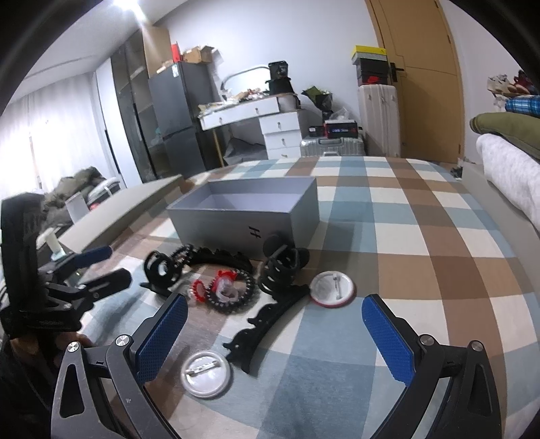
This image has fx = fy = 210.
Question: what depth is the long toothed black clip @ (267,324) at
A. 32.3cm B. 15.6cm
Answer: B

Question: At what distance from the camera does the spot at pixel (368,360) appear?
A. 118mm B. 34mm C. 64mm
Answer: A

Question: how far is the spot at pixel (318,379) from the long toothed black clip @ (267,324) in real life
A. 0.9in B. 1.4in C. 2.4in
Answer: C

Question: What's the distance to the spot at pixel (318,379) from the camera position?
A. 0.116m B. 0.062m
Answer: A

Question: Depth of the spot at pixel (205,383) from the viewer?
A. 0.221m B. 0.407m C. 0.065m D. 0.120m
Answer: D

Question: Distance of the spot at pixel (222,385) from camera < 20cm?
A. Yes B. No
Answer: A

